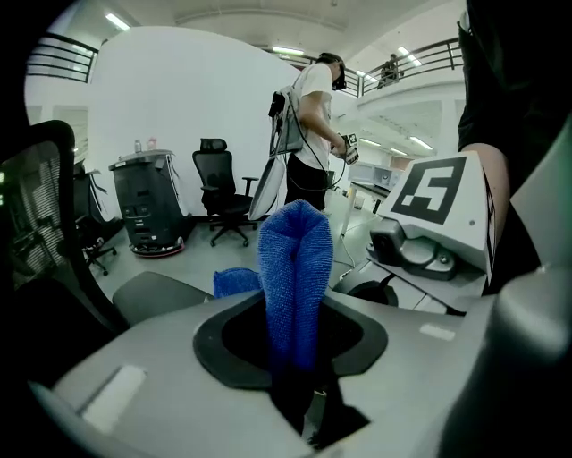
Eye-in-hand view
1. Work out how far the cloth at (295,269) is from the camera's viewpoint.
9.4 cm
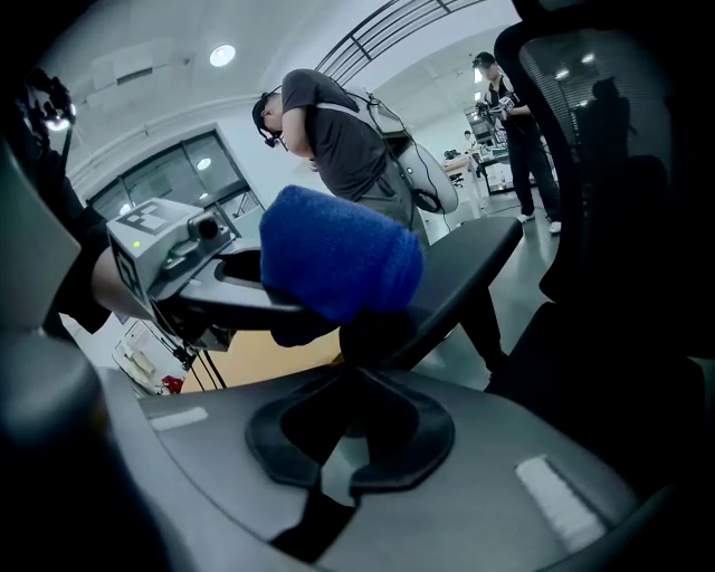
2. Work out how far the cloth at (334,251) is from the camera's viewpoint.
7.2 cm
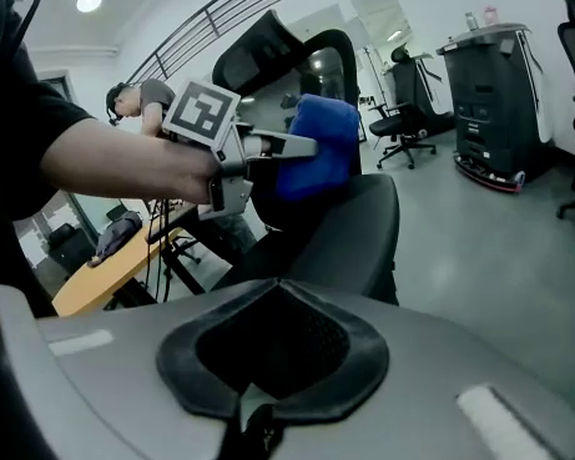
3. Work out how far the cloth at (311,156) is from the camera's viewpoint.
23.4 cm
